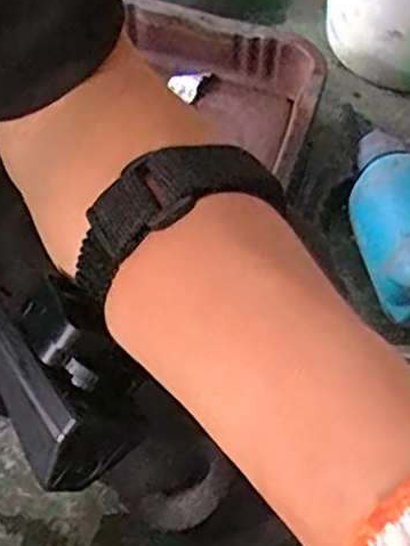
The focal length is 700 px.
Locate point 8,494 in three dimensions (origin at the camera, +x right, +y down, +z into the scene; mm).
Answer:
(-192, 218, 708)

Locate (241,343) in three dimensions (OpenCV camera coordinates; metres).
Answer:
(0.009, 0.017, 0.168)

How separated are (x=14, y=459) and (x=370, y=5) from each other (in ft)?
2.264

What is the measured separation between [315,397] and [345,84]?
37.46 inches

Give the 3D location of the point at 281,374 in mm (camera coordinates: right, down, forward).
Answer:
(17, 23, 155)

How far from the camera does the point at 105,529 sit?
69.0cm

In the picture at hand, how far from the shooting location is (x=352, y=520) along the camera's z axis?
0.424 feet

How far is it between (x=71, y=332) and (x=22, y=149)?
8.7 centimetres

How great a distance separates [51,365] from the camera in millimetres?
210

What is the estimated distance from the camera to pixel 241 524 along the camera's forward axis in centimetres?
51.9

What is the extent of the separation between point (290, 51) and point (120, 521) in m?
0.596

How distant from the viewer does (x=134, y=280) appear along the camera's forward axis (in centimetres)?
20.2

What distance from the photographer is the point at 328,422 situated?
0.141 meters

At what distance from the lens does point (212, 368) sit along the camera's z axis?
0.576 ft

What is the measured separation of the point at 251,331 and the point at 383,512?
0.198ft

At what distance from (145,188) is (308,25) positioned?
0.983 m

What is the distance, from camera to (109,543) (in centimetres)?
68.5

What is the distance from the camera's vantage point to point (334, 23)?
0.979m
